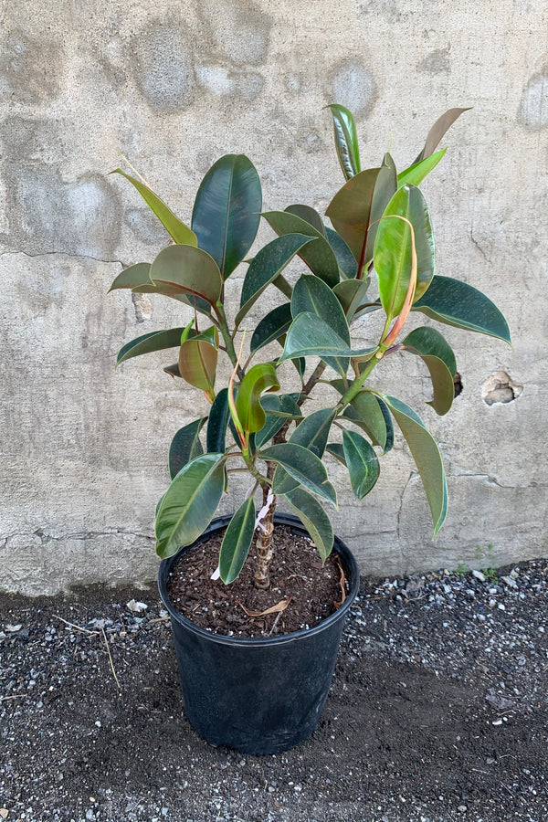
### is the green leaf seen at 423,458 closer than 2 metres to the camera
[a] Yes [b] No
a

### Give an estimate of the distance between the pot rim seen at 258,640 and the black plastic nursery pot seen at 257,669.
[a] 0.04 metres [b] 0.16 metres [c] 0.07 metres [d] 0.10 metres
c

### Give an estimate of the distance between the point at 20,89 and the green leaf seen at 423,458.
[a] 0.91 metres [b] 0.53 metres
a

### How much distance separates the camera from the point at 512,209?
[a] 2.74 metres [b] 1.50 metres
b

